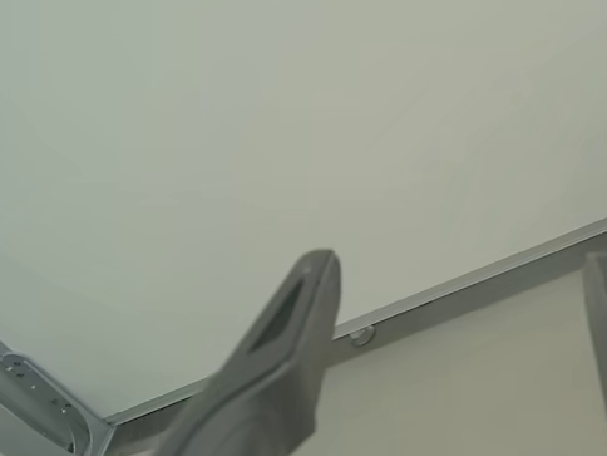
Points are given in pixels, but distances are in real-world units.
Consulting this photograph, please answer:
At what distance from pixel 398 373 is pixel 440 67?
411mm

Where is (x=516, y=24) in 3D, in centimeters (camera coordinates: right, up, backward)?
(21.2, 20.6, -58.9)

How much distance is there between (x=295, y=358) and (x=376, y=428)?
71.8cm

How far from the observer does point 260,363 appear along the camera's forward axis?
87 millimetres

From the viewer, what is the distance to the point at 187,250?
0.79 meters

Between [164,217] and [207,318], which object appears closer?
[164,217]

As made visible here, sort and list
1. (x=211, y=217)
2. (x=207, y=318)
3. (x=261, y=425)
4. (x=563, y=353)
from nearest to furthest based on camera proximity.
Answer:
(x=261, y=425), (x=563, y=353), (x=211, y=217), (x=207, y=318)

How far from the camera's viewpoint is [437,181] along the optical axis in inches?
27.41

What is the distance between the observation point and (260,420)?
8.2 cm

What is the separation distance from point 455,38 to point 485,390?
0.40 meters

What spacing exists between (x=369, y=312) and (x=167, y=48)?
1.310 feet

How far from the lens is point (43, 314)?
2.843 feet

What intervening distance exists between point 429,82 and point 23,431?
2.056 feet

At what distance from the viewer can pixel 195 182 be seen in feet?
2.41

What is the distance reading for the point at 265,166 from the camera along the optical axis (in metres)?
0.71

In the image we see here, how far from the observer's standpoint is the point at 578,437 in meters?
0.59

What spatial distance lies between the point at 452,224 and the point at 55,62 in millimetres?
455

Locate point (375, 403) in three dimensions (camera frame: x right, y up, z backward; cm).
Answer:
(9.3, -22.8, -79.5)

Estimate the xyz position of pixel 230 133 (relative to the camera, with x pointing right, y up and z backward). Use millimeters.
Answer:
(-77, 102, -697)

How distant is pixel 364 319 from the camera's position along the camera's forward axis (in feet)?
2.70

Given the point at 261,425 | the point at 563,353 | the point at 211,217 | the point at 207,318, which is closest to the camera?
the point at 261,425

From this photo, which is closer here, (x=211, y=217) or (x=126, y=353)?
(x=211, y=217)

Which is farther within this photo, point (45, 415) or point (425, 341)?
point (45, 415)
